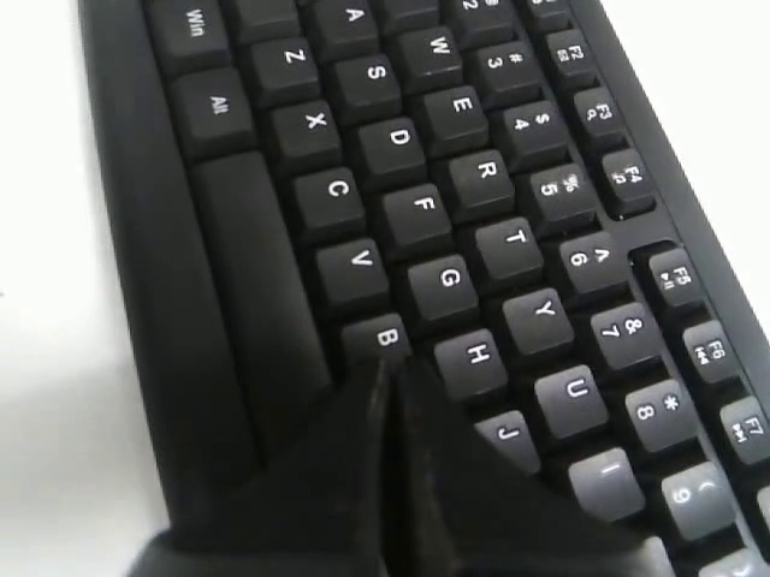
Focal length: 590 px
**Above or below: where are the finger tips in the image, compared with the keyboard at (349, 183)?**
Below.

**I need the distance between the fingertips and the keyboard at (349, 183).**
Approx. 58 mm.

